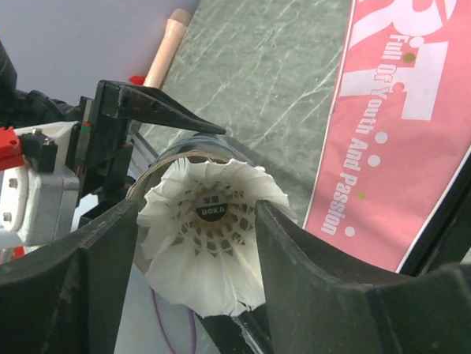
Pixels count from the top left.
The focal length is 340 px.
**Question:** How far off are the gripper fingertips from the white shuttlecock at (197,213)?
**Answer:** Approx. 0.5in.

